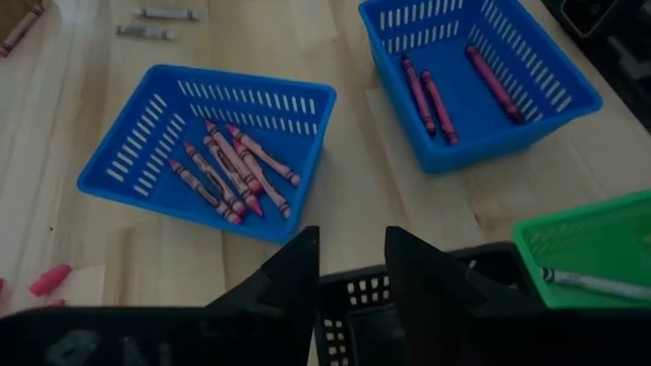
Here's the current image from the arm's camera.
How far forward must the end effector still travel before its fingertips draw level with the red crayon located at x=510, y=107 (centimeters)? 17.0 cm or so.
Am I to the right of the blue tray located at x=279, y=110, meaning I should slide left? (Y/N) Y
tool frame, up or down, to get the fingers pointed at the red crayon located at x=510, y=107 To aim directly at the red crayon located at x=510, y=107, the end effector must shift, in its own frame, up.
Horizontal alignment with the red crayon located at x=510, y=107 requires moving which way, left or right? I'm going with right.
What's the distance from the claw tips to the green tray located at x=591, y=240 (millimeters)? Something like 187 mm.
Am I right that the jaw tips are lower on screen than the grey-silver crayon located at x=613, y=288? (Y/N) N.
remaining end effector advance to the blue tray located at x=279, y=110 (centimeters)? That'd be 16.4 cm.
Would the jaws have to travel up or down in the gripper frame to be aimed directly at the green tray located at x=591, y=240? To aim directly at the green tray located at x=591, y=240, the end effector must shift, in its own frame, down.
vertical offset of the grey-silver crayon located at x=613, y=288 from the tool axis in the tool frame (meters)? The gripper's vertical error to the grey-silver crayon located at x=613, y=288, expressed in its own frame, is 0.070 m down.
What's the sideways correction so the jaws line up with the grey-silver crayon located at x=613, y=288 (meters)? Roughly 0.163 m to the right for the grey-silver crayon located at x=613, y=288.
